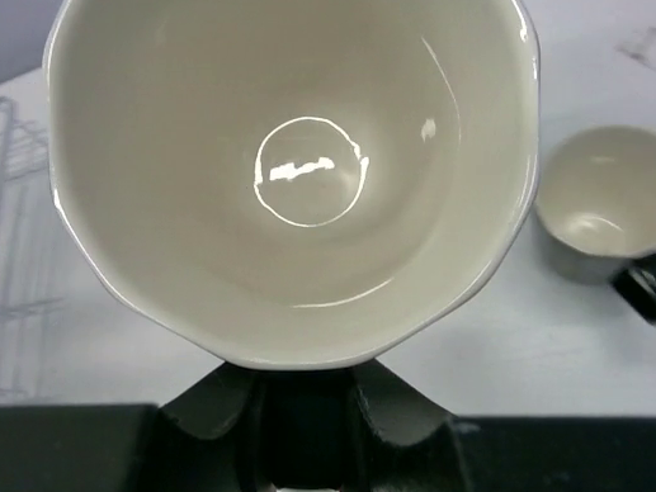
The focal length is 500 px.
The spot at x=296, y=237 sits 4.9 inches from the camera.
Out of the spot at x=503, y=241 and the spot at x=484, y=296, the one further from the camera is the spot at x=484, y=296.
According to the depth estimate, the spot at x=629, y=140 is 11.8 inches from the camera.
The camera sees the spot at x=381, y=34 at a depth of 4.3 inches.
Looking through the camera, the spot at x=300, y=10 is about 4.3 inches away.
